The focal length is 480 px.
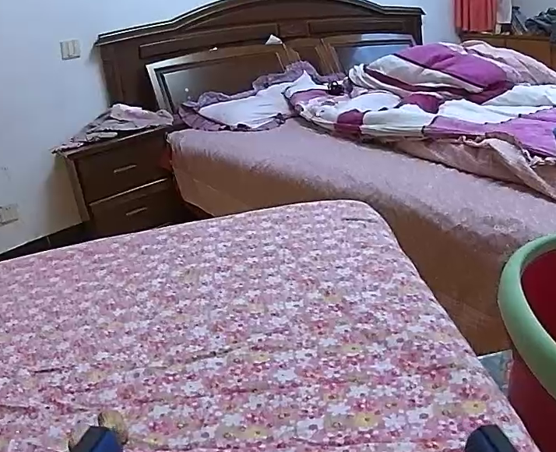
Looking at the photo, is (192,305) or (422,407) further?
(192,305)

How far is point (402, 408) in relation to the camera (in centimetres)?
24.4

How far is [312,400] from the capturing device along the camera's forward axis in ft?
0.860

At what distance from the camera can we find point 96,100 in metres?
2.112

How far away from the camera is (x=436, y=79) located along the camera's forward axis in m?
1.714

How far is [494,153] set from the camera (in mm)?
899

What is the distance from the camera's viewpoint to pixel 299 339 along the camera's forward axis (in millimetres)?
325

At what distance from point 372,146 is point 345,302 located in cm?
105.2

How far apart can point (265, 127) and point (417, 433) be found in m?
1.754

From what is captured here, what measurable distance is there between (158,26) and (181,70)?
26.2cm

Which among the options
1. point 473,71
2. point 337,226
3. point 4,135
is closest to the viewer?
point 337,226

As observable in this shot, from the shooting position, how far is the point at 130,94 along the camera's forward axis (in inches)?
85.53

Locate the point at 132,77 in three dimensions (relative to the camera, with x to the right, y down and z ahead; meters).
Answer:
(-0.690, -0.729, 2.155)

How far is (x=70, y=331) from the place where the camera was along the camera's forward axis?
38.0 cm

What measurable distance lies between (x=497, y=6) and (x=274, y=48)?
189.1 centimetres

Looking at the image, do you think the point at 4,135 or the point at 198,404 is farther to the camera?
the point at 4,135

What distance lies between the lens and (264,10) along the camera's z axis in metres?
2.411

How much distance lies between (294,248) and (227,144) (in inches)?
50.19

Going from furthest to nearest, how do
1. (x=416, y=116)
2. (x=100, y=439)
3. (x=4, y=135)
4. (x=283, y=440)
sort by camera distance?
(x=4, y=135) > (x=416, y=116) > (x=283, y=440) > (x=100, y=439)

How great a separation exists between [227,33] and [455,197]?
6.045 ft

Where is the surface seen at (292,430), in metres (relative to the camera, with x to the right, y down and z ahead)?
(0.008, 0.110, 0.243)

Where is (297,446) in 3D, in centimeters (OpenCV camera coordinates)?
(1.0, 11.5, 23.1)

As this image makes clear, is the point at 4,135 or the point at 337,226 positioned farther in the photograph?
the point at 4,135
